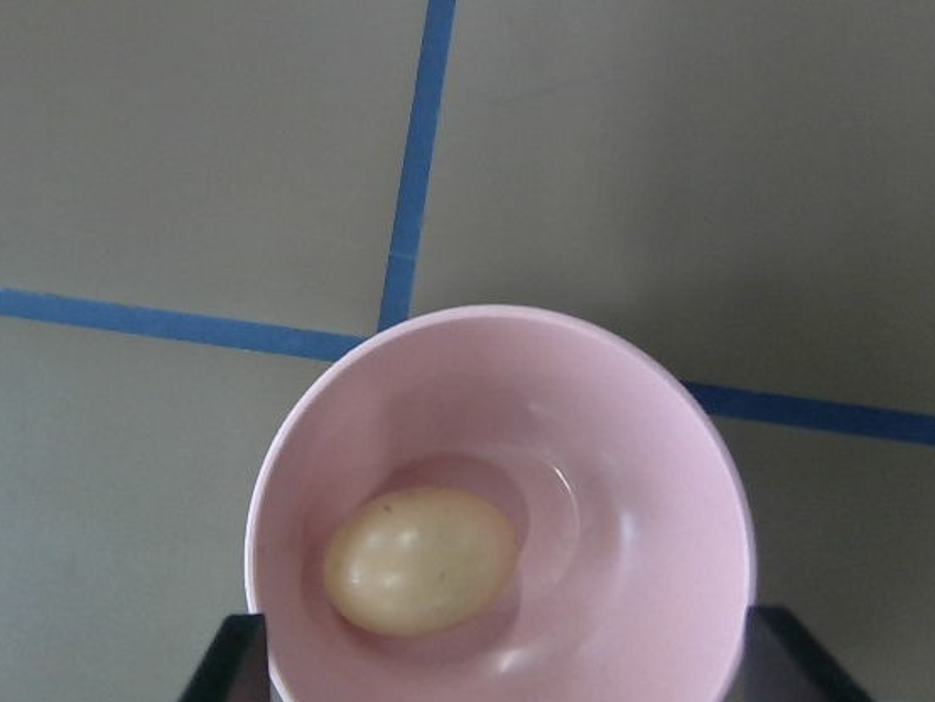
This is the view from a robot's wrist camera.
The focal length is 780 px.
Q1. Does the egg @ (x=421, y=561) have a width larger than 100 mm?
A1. No

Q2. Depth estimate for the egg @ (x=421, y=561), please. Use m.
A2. Somewhere near 0.23 m.

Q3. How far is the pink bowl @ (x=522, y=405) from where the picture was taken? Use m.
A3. About 0.25 m from the camera.

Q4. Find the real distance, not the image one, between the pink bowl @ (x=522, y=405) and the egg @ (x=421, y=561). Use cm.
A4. 6 cm or so.

